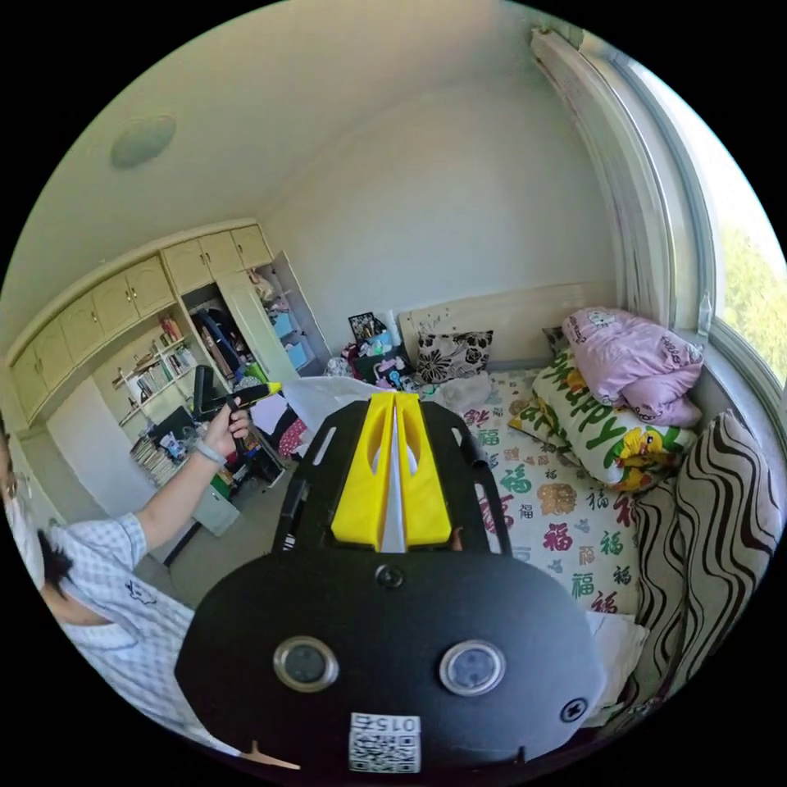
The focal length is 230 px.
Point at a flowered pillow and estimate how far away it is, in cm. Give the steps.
Pixel: (441, 357)
Opposite edges: (417, 359), (489, 355)
Size in the image = √((489 - 417)² + (359 - 355)²) = 72 px
True size ≈ 53.6 cm
Depth = focal length × true size / size in the image = 230 × 53.6 / 72 = 171.2 cm
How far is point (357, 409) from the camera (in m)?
0.105
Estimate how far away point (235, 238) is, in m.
1.718
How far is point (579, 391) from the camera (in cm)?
80.9
